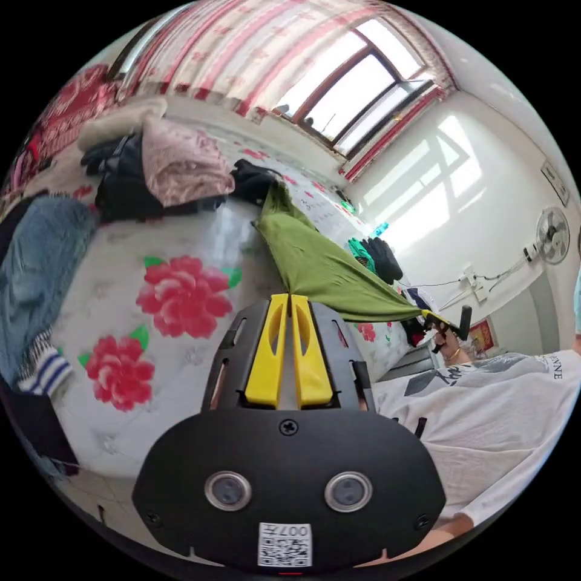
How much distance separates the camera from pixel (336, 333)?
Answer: The depth is 0.089 metres.
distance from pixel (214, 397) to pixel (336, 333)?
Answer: Approximately 0.067 metres.
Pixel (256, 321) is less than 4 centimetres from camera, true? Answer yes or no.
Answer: No.
